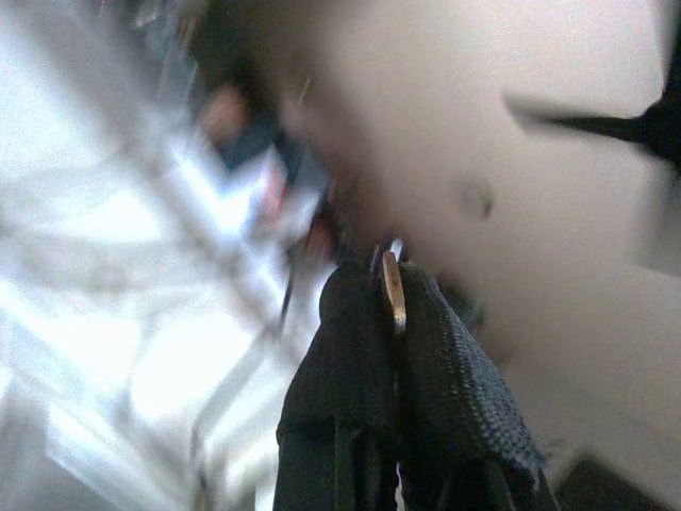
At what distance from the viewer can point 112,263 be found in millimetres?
420

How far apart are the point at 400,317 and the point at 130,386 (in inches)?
18.52

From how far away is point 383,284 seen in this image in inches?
3.36

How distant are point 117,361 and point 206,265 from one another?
0.14 m

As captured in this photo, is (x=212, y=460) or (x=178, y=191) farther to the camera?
(x=212, y=460)

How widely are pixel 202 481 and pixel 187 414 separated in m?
0.08

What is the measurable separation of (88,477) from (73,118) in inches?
12.22

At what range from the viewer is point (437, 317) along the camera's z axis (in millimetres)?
72

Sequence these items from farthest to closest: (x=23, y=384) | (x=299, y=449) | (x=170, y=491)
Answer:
(x=170, y=491) → (x=23, y=384) → (x=299, y=449)

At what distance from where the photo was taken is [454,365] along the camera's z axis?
0.207ft

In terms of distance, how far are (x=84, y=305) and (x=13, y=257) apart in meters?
0.07

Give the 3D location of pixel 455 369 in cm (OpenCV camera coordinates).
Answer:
(1.6, 1.6, 6.2)

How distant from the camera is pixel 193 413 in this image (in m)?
0.50

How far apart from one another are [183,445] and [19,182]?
32.3 centimetres

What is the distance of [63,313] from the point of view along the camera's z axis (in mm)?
414

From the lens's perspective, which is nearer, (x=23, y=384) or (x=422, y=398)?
(x=422, y=398)

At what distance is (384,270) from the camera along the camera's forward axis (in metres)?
0.09

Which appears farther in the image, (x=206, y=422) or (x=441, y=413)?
(x=206, y=422)

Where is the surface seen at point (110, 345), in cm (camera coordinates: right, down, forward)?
(-24.0, 9.0, 44.2)

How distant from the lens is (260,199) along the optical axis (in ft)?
1.64

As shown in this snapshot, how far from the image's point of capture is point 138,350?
456 mm

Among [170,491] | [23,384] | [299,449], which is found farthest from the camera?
[170,491]

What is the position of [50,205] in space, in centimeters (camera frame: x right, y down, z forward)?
(-26.4, -4.7, 38.6)
